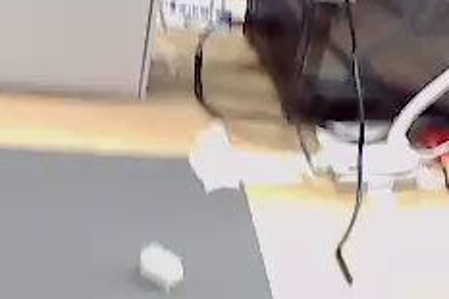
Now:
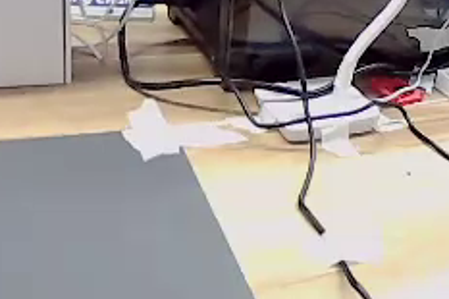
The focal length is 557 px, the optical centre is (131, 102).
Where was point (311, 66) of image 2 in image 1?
[370, 111]
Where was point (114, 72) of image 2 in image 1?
[187, 89]
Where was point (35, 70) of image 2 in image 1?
[110, 78]
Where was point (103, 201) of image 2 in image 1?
[163, 226]
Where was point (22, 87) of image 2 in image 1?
[96, 94]
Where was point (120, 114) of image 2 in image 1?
[188, 135]
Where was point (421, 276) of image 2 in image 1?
out of view
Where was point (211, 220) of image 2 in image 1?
[258, 258]
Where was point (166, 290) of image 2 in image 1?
out of view
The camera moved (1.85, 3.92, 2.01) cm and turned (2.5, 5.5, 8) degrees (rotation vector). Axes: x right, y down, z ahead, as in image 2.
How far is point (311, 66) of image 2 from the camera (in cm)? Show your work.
Match in image 1: (370, 111)
Lens distortion: too large to triangulate
Depth by eye ≈ 53.3 cm
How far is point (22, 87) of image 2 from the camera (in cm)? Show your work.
Match in image 1: (96, 94)
Lens distortion: small
With the camera's turn undone = (96, 94) rotated by (-2.5, -5.5, -8) degrees = (43, 127)
Parallax in y = 127 − 87 = 40 px
Pixels from centre = 127 − 102 = 25 px
Depth = (focal length × move down − pixels from centre × move ahead) / parallax = (557 × 3.92 − 25 × 2.01) / 40 = (2183.44 − 50.25) / 40 = 2133.19 / 40 = 53.3 cm
